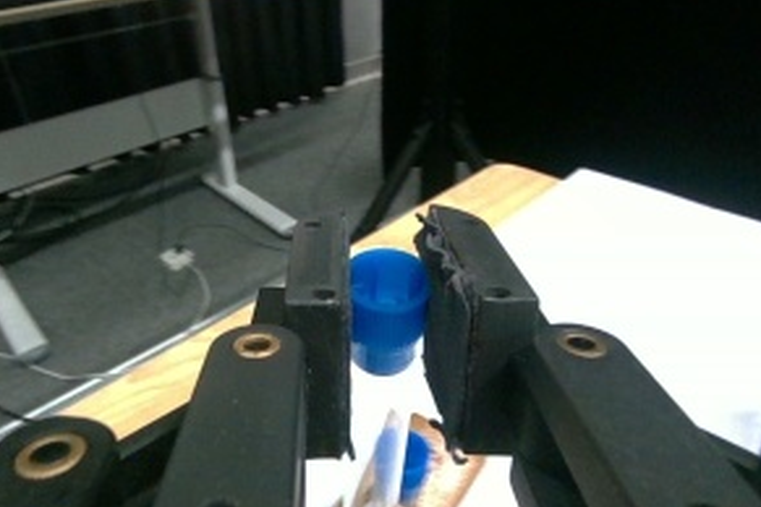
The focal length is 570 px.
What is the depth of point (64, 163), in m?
1.55
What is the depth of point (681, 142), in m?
0.99
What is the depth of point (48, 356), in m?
1.29
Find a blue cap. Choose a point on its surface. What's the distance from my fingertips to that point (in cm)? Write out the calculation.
Where the fingertips would meet: pixel (384, 271), depth ≈ 11.2 cm
Blue cap: pixel (388, 270), depth ≈ 9.1 cm
Ahead = object depth - fingertip depth = 9.1 - 11.2 = -2.1 cm
Right of the fingertips ≈ -0.1 cm
Down from the fingertips ≈ -0.1 cm
Distance = √(ahead² + right² + down²) = √((-2.1)² + (-0.1)² + (-0.1)²) = 2.1 cm
